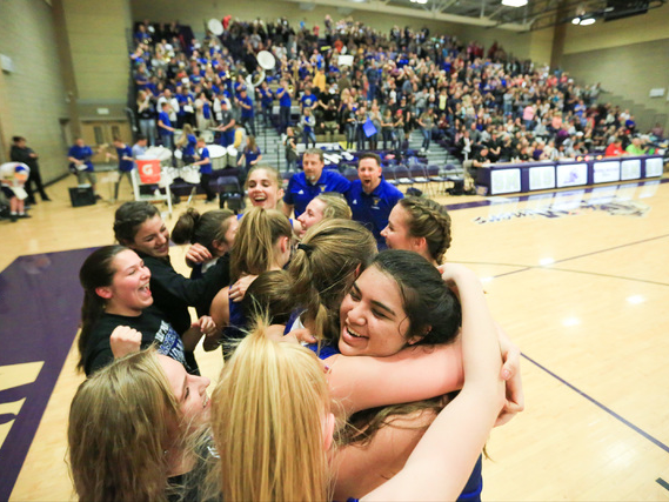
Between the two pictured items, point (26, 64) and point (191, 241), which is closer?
point (191, 241)

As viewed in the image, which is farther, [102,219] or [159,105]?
[159,105]

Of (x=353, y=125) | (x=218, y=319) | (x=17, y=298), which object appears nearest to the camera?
(x=218, y=319)

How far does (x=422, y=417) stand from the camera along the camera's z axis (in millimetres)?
952

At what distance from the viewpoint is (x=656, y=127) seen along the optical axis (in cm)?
1979

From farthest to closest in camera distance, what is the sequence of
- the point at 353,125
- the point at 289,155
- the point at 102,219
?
the point at 353,125 → the point at 289,155 → the point at 102,219

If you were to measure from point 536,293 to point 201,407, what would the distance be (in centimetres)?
463

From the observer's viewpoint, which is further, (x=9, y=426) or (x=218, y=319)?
(x=9, y=426)

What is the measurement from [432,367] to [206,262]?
5.98ft

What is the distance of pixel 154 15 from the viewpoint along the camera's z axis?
18.2m

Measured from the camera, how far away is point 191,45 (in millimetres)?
16615

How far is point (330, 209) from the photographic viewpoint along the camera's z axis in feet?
8.28

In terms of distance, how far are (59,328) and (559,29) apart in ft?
103

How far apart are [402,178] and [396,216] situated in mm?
10104

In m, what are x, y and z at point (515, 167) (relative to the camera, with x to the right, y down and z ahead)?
(5.38, -2.48, 11.17)

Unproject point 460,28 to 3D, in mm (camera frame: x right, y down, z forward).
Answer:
(8203, -14491, 24498)

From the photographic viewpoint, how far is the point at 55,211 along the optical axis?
9215 mm

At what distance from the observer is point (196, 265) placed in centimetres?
246

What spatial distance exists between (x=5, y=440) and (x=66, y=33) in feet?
60.4

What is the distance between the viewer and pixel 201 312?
229 cm

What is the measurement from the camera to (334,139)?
15.4 metres

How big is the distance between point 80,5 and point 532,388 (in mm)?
20279

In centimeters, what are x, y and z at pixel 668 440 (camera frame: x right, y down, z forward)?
(223, 126, 251)
